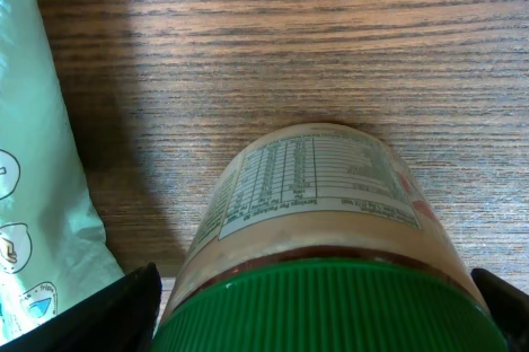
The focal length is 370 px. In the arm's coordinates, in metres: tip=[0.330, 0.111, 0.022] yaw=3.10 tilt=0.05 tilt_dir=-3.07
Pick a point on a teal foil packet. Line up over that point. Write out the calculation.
Teal foil packet: pixel (36, 263)
Where the gripper would land: (307, 213)
Offset right in the picture: about -0.071 m
Offset up in the picture: about 0.006 m, ignoring height (the point only appears below the landing spot because of the viewpoint)
Picture right, in the arm's axes = (cos(yaw), sin(yaw)) = (cos(3.10), sin(3.10)) = (-0.999, 0.042)
Picture up, in the arm's axes = (-sin(yaw), cos(yaw)) = (-0.042, -0.999)
Move = offset right * picture right + offset up * picture up = -0.071 * (-0.999, 0.042) + 0.006 * (-0.042, -0.999) = (0.071, -0.009) m
New position = tip + move = (0.330, 0.111) + (0.071, -0.009) = (0.401, 0.102) m
Distance to move = sqrt(0.071^2 + (-0.009)^2) = 0.072 m
Lined up to begin with (within 0.02 m)? 0.072 >= 0.02, so no
